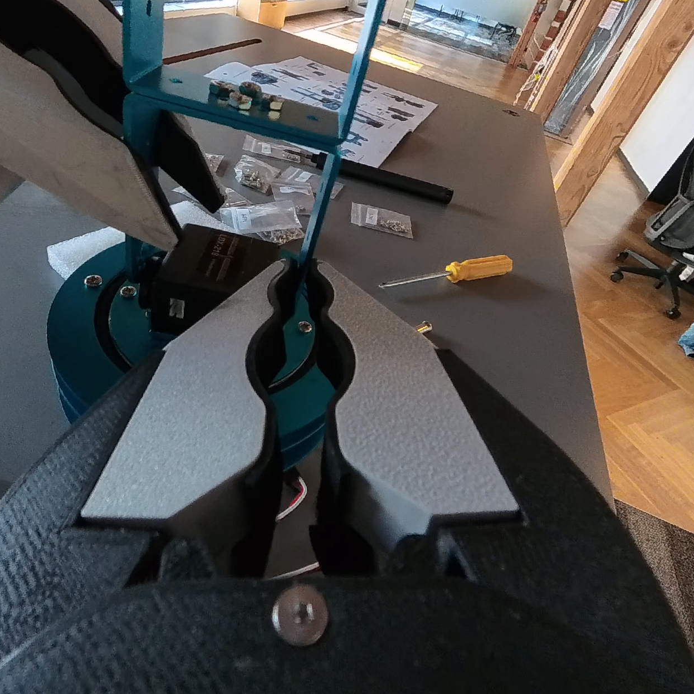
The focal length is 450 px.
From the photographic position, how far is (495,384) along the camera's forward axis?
312 mm

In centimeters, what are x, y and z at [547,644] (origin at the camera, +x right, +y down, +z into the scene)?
(2.1, 3.1, 5.4)

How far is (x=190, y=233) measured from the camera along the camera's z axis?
6.21 inches

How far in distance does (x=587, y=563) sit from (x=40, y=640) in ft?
0.217

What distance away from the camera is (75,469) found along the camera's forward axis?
0.228ft

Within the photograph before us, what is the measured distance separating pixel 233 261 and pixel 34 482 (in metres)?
0.100

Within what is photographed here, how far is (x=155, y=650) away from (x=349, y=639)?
2.1 cm

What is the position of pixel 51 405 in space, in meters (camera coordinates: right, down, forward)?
(-0.145, 0.026, 0.208)

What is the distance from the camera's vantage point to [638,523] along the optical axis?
1816 millimetres

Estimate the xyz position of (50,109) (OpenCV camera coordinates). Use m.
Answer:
(-0.071, -0.057, 0.094)

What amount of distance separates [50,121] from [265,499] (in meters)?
0.097

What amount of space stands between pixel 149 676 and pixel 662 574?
206.1cm

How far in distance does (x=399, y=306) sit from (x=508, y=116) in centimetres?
72.8

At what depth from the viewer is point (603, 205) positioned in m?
4.344

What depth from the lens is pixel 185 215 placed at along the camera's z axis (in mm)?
319

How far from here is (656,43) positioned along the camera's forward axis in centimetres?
219.5

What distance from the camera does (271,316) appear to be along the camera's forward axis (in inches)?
4.08

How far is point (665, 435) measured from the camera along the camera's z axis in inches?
87.43
